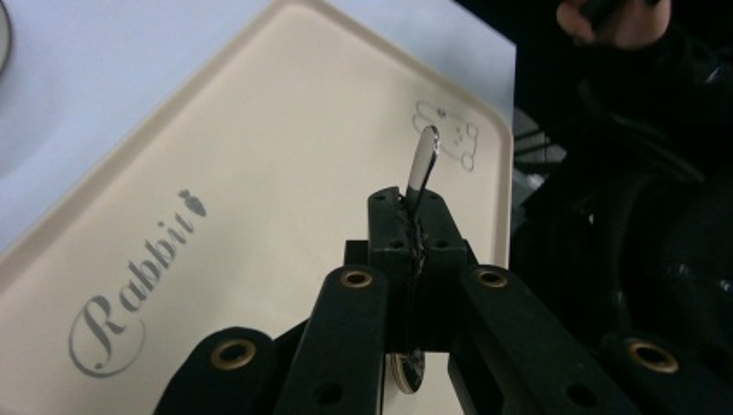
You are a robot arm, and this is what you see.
Operator: Please tell me the depth of point <63, 104> as seen from the camera. (in inches) Digits only.
Robot: 8.5
Operator: Point <140, 362> vs point <177, 161>: is the first one farther from the camera? Return a boolean.
Robot: False
Operator: Point <267, 317> is less than 5.4 inches from camera, true? Return a boolean.
Robot: False
Operator: Verify: point <424, 256> has smaller depth from the camera than point <332, 325>. Return a boolean.
Robot: False
Operator: What depth does the camera see point <654, 139> at (inches)? Digits only.
Robot: 16.9
Operator: Measure the straight-line distance from point <332, 325> to point <424, 256>. (in inches) Digits only.
Robot: 1.2
Operator: Compute the norm of the vector from point <63, 104> to point <267, 317>. (in inches) Digits only.
Robot: 6.8
